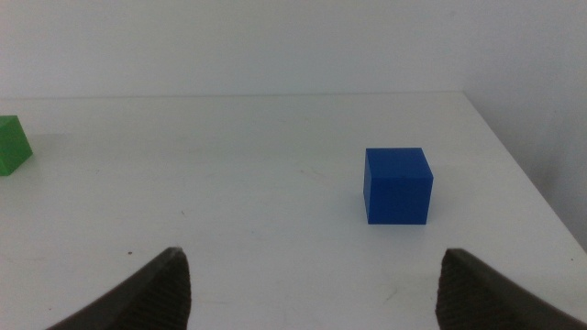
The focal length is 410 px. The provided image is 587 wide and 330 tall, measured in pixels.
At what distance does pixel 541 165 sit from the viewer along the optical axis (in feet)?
2.14

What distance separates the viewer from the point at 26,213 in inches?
15.96

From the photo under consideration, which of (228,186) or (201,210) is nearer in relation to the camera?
(201,210)

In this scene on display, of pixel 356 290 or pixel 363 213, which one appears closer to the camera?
pixel 356 290

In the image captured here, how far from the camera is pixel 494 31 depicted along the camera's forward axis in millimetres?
575

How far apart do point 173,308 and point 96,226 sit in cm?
32.3

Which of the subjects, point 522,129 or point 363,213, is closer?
point 363,213

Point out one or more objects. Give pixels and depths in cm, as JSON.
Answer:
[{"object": "blue cube", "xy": [397, 185], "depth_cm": 35.0}, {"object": "green cube", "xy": [13, 144], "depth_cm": 47.0}]

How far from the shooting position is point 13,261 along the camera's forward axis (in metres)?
0.35

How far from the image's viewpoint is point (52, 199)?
0.42m

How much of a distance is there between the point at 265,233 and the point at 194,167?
0.462ft

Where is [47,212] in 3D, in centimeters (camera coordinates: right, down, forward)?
(-24.0, 4.7, 40.6)

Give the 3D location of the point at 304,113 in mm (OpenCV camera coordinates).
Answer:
(16, -71, 579)

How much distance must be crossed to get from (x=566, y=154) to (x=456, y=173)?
0.26 m

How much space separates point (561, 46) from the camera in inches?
22.84

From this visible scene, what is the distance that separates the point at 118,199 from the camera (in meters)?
0.42

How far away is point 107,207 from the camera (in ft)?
1.34

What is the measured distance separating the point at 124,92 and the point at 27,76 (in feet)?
0.49
